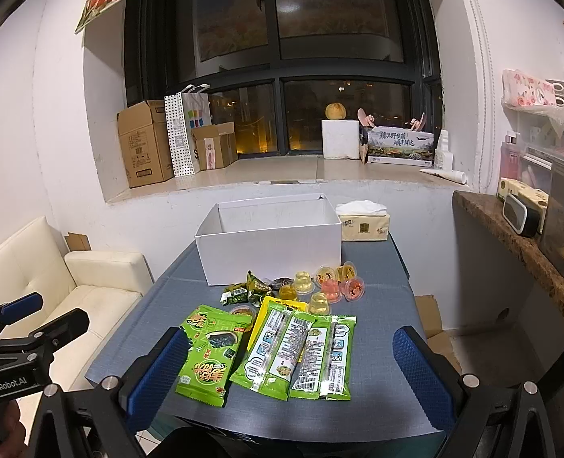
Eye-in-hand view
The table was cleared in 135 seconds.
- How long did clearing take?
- 135 seconds
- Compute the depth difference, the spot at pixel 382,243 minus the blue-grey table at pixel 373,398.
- ~0.359 metres
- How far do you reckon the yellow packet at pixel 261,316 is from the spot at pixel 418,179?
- ~0.678 metres
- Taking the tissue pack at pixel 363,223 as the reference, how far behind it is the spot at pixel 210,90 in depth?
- ~0.547 metres
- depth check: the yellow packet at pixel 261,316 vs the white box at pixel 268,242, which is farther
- The white box
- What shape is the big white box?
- The big white box is rectangular.
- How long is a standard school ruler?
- A standard school ruler is about 30 centimetres long.
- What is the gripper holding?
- Nothing.
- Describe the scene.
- A blue-grey table holds a large white box, several green packets and a group of small colourful items. Behind it is a wide ledge with cardboard boxes under dark-framed windows. A cream seat is on the left and a dark counter is on the right.
